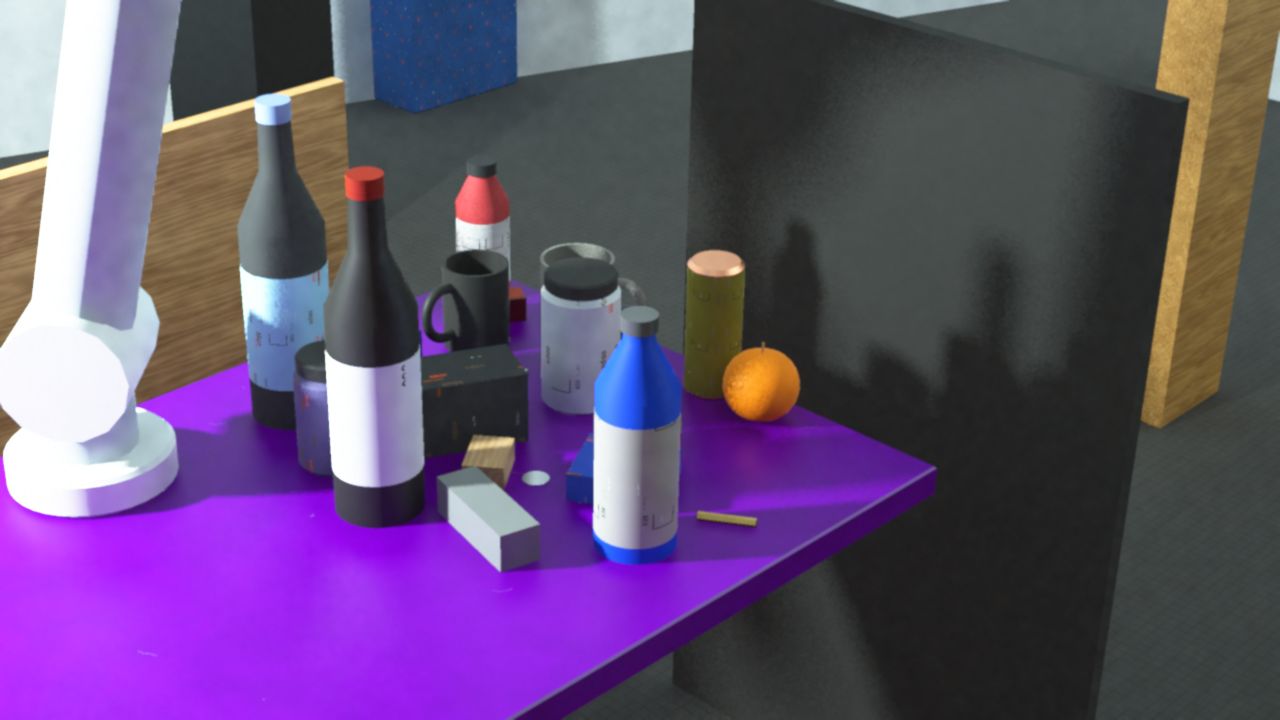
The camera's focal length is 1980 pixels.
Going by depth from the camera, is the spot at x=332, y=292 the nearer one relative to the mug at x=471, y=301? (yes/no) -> Yes
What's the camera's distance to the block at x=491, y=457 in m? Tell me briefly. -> 1.71m, roughly.
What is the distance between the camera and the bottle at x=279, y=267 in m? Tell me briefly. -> Somewhere near 1.72m.
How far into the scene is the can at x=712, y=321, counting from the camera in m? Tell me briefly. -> Maybe 1.81m.
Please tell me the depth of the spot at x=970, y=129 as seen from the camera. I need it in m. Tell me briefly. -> Estimated at 2.02m.
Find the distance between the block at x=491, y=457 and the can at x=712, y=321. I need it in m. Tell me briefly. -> Close to 0.25m.
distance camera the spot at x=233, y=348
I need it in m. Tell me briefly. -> 2.21m or so.
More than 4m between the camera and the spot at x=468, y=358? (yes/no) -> No
